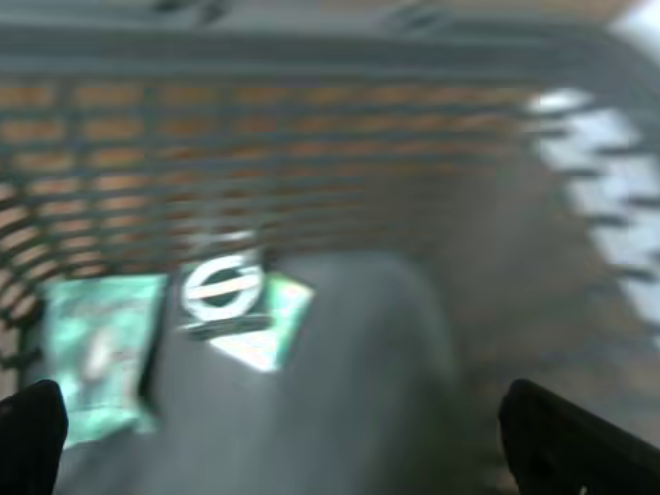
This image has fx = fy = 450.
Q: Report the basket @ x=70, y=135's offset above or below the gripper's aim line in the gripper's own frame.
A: up 0.026 metres
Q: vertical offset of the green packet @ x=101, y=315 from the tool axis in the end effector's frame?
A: down 0.118 metres
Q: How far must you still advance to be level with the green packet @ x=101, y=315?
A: 0.204 metres
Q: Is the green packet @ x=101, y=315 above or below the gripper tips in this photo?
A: above
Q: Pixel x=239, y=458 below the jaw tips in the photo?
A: yes
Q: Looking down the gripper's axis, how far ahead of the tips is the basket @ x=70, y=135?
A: 0.148 metres
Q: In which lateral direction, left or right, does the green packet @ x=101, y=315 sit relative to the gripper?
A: left
